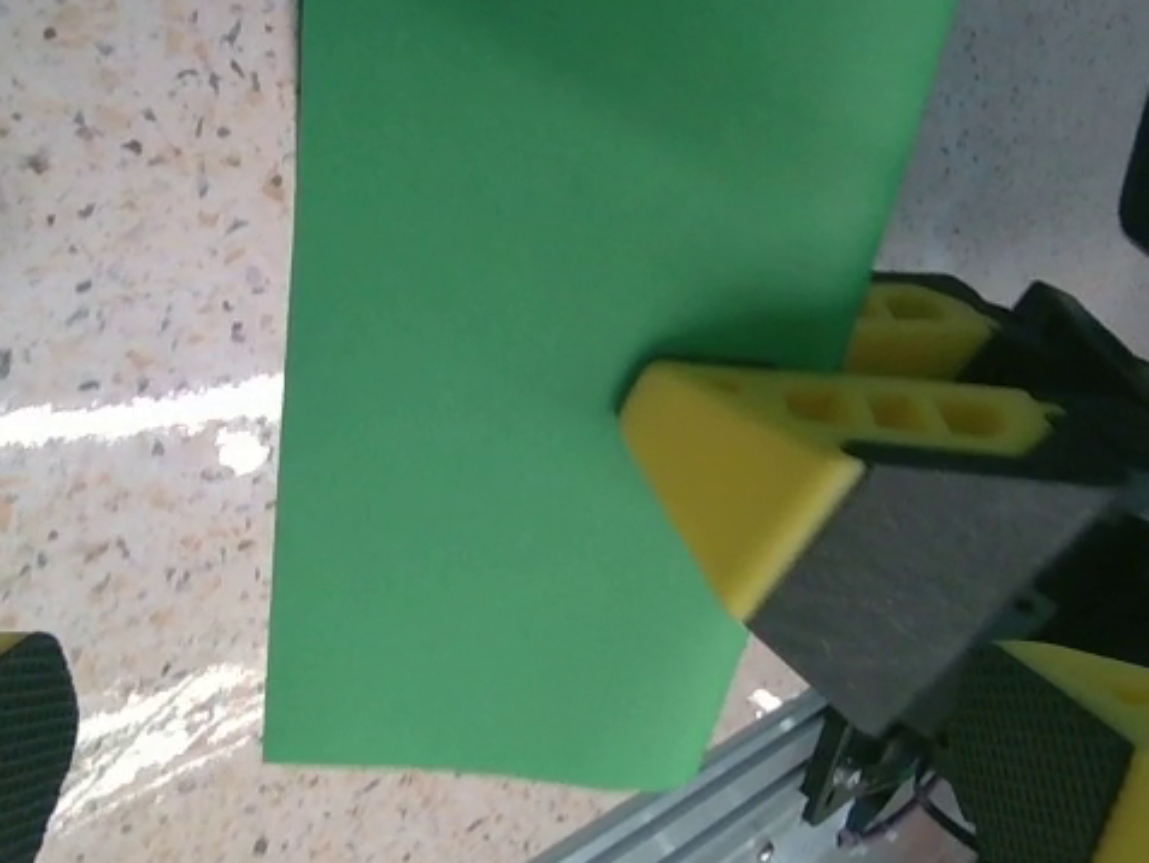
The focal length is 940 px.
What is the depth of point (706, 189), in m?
0.147
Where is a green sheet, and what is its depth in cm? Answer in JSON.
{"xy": [627, 8], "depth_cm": 13.7}
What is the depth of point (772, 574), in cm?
14.3
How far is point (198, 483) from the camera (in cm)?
16.1
